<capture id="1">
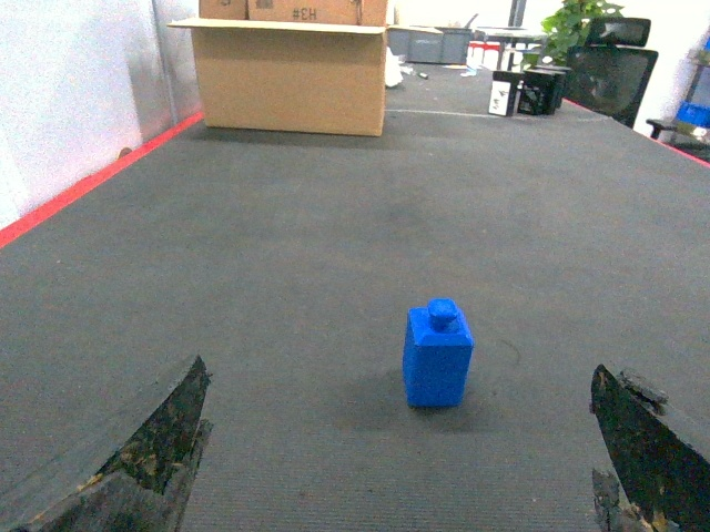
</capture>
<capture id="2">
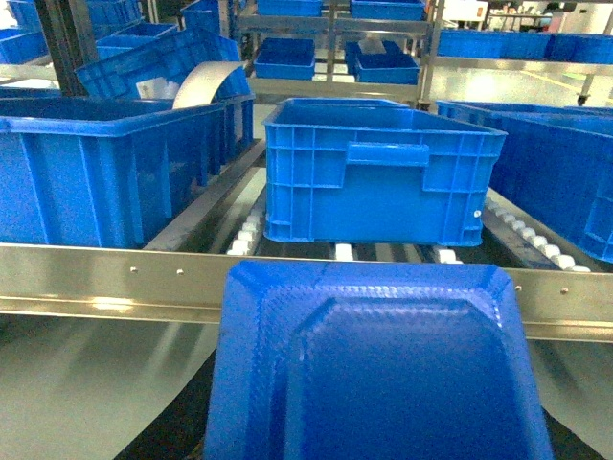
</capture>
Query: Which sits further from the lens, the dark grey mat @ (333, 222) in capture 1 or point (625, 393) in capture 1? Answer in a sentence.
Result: Between point (625, 393) in capture 1 and the dark grey mat @ (333, 222) in capture 1, the object deeper in the scene is the dark grey mat @ (333, 222) in capture 1.
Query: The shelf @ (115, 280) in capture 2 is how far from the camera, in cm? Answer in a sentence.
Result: The shelf @ (115, 280) in capture 2 has a depth from the camera of 45.5 cm.
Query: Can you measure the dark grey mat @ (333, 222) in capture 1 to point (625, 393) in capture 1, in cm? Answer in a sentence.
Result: The distance of the dark grey mat @ (333, 222) in capture 1 from point (625, 393) in capture 1 is about 61.0 cm.
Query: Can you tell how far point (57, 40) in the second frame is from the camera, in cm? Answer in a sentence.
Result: The photo places point (57, 40) in the second frame at a depth of 100.7 cm.
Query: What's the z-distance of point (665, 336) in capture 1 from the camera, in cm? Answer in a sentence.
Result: In camera coordinates, point (665, 336) in capture 1 has a depth of 46.8 cm.
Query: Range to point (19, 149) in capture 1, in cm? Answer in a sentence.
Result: The distance between the lens and point (19, 149) in capture 1 is 66.5 cm.
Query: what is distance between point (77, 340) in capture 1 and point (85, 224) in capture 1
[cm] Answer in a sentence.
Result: distance from point (77, 340) in capture 1 to point (85, 224) in capture 1 is roughly 29.1 cm
